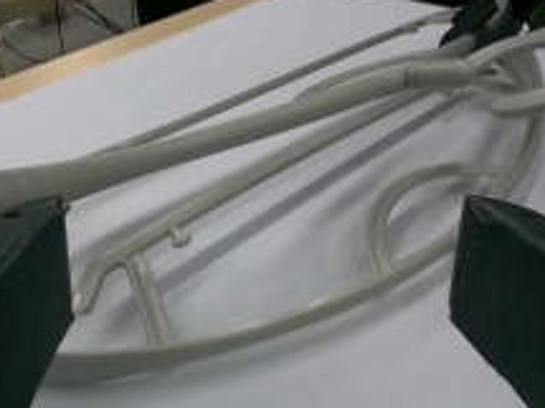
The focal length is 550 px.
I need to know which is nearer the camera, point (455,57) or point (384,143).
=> Point (455,57).
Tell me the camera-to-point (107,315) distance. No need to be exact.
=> 252 millimeters.
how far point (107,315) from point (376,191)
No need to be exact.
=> 169 millimeters.
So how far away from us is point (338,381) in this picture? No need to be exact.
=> 227 millimeters.
